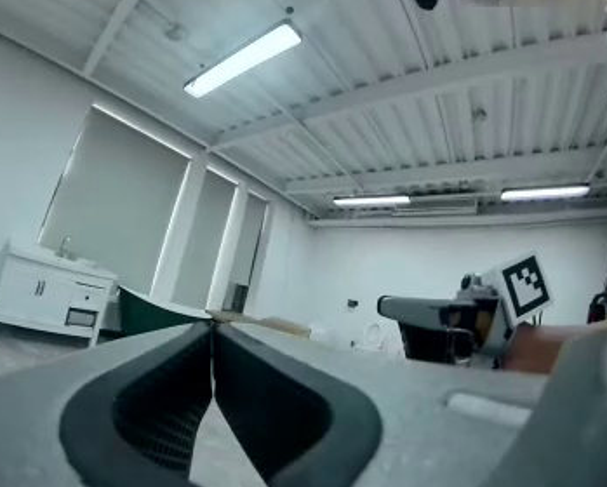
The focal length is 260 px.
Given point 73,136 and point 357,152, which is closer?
point 73,136

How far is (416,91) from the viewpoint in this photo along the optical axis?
2.021m

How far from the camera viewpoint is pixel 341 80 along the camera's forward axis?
220.8 centimetres

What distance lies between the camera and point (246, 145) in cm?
358.7

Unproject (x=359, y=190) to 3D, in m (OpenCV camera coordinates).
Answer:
(0.912, -0.829, 4.335)

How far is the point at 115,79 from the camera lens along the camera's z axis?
2.019m

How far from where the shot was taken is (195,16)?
1.465 m

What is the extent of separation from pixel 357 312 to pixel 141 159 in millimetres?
4375

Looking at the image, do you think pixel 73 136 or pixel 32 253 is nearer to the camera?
pixel 32 253

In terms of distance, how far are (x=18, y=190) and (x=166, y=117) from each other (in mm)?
1936

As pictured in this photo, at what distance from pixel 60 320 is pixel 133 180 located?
6.069 feet

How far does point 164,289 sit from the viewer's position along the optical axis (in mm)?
3131

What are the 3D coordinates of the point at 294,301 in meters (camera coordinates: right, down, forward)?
(-0.146, 1.143, 5.313)

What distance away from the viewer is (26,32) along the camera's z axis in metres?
1.062

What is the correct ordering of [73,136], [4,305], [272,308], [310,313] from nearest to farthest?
1. [4,305]
2. [73,136]
3. [272,308]
4. [310,313]

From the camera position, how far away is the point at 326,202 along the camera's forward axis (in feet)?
17.016

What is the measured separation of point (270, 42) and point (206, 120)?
6.247 ft

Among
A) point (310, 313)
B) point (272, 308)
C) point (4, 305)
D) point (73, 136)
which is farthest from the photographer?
point (310, 313)

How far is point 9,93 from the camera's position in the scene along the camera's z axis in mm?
1215

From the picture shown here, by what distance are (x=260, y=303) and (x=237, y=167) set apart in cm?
240.5

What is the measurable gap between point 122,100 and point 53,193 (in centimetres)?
147.1

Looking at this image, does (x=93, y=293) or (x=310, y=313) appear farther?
(x=310, y=313)

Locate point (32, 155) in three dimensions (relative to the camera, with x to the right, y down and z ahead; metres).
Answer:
(-2.633, -0.799, 1.582)
